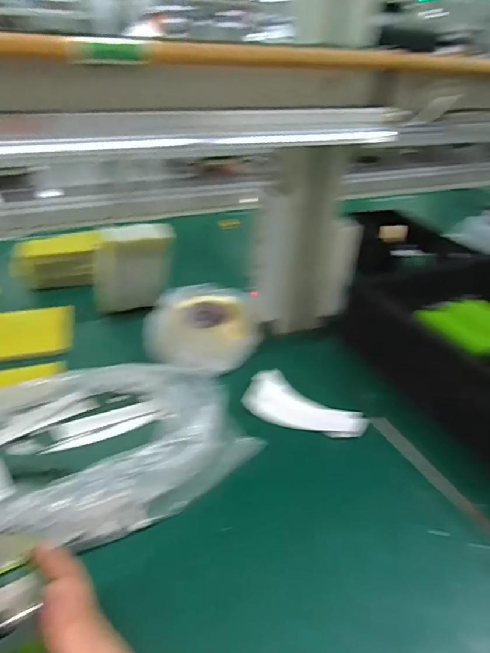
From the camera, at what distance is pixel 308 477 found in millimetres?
575

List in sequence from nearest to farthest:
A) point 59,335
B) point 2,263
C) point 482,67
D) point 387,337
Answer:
1. point 482,67
2. point 387,337
3. point 59,335
4. point 2,263

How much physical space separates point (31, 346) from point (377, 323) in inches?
23.43

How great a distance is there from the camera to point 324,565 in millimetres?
516

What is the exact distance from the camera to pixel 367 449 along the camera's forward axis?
598 mm

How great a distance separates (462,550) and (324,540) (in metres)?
0.147

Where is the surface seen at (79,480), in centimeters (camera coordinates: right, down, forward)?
(-16.3, 15.1, 44.8)

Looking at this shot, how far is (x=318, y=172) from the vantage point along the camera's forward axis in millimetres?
664

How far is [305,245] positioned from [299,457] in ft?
1.089

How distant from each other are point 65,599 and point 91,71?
449 millimetres

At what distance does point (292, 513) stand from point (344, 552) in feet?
0.237

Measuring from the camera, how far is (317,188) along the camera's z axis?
67.7 centimetres

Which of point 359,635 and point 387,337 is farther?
point 387,337

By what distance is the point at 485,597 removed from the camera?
0.443 metres

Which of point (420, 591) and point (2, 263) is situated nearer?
point (420, 591)

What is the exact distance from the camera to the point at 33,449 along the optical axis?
1.726 ft

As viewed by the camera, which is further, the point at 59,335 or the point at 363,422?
the point at 59,335

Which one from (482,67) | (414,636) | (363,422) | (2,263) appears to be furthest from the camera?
(2,263)

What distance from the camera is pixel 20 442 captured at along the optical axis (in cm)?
53.3

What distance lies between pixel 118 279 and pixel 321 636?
638mm

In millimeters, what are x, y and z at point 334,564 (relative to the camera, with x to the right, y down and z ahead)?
(101, 269, 515)

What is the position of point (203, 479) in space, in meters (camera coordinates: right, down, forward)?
(-0.049, 0.181, 0.538)

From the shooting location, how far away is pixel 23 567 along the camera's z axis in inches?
12.50
